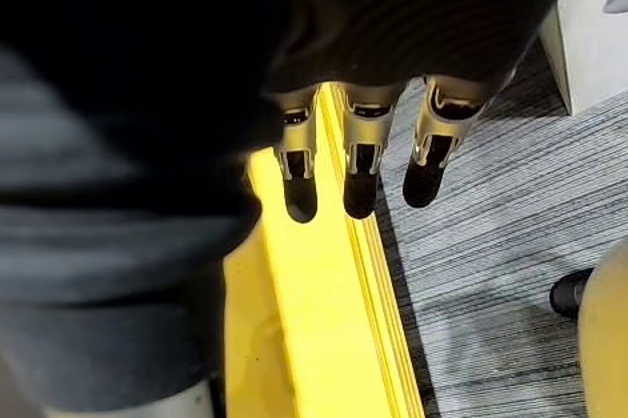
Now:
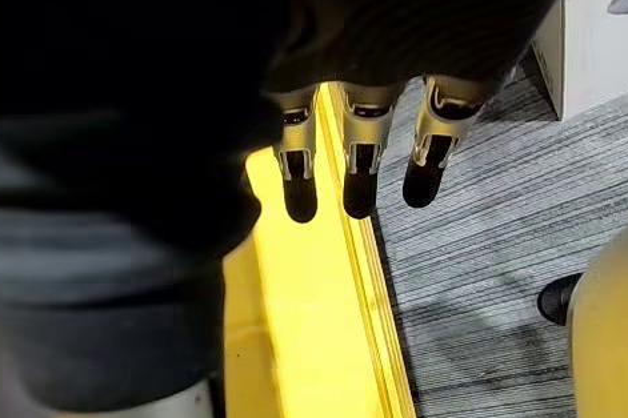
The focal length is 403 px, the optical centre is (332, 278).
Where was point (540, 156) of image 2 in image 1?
[551, 152]
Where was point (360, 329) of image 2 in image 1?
[369, 331]
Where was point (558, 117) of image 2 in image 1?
[568, 112]
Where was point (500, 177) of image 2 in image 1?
[511, 175]
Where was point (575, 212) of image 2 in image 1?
[587, 207]
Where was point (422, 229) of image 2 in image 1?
[433, 229]
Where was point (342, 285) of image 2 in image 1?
[350, 289]
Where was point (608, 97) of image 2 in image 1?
[619, 90]
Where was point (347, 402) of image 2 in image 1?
[358, 401]
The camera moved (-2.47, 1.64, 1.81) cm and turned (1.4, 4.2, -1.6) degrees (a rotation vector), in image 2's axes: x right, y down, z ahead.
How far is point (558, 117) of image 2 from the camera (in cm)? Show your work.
Match in image 1: (568, 112)
Lens distortion: small
With the camera's turn undone = (568, 112) rotated by (-1.4, -4.2, 1.6) degrees = (532, 135)
Shift in x = 532 - 558 = -26 px
Pixels from centre = 532 - 332 = 200 px
Depth = (focal length * move right - pixels from centre * move ahead) / shift = (403 * (-2.47) - 200 * 1.81) / (-26) = (-995.41 - 362) / (-26) = -1357.41 / (-26) = 52.2 cm
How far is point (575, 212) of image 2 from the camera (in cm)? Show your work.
Match in image 1: (587, 207)
Lens distortion: small
With the camera's turn undone = (587, 207) rotated by (-1.4, -4.2, 1.6) degrees = (548, 226)
Shift in x = 548 - 575 = -27 px
Pixels from centre = 548 - 332 = 216 px
Depth = (focal length * move right - pixels from centre * move ahead) / shift = (403 * (-2.47) - 216 * 1.81) / (-27) = (-995.41 - 390.96) / (-27) = -1386.37 / (-27) = 51.3 cm
